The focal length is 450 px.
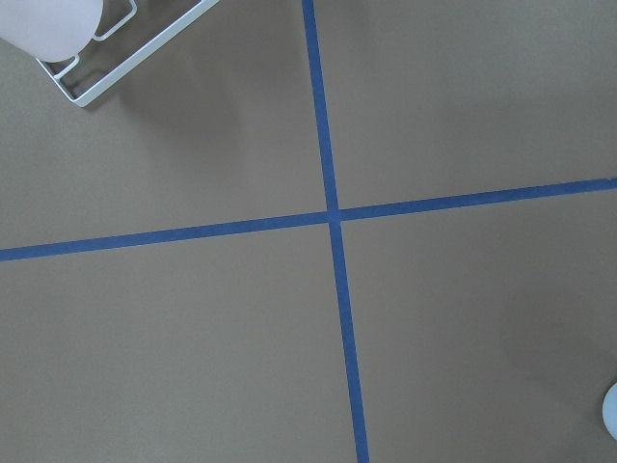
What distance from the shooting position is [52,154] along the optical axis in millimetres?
386

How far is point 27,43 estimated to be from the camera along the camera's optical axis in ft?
0.93

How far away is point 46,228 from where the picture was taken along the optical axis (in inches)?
15.07

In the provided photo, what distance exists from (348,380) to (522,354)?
145 mm

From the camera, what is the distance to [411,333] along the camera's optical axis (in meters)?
0.37

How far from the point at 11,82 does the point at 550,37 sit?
469 mm

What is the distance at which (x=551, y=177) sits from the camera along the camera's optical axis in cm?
37.7

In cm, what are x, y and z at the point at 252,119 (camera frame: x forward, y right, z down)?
(38.4, -4.9, -9.8)

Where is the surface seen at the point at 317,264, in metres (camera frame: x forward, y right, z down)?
(0.377, 0.007, 0.026)

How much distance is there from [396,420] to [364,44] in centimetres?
31.7

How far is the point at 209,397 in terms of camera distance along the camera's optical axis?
37.3 centimetres

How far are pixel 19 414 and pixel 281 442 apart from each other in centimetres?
22.2

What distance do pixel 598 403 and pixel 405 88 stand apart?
307mm

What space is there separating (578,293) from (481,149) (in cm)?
14.5

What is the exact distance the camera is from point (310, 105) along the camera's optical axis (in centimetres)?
38.4

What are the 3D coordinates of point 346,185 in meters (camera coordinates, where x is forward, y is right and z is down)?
(0.380, 0.032, -0.041)

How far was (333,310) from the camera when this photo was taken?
375mm

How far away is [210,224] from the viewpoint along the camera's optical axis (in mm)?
380
